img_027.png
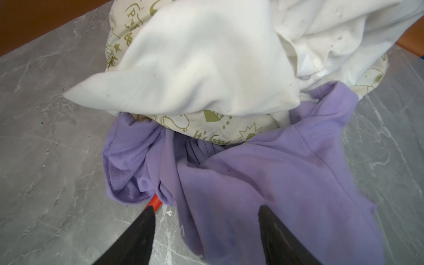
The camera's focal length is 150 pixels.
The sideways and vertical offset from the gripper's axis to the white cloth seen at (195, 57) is 7 millimetres left and 82 millimetres up.
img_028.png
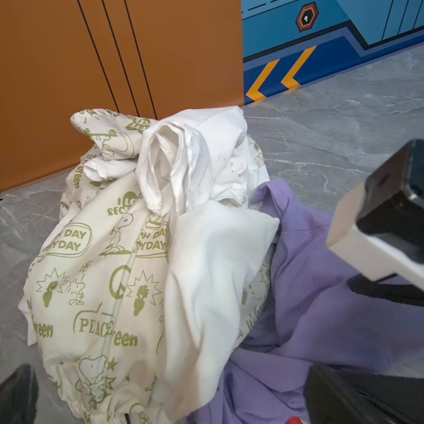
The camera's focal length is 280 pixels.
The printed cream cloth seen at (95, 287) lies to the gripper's left.
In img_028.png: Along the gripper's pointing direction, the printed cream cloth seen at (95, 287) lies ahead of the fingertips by 155 millimetres.
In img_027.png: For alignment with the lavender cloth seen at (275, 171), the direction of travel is right.
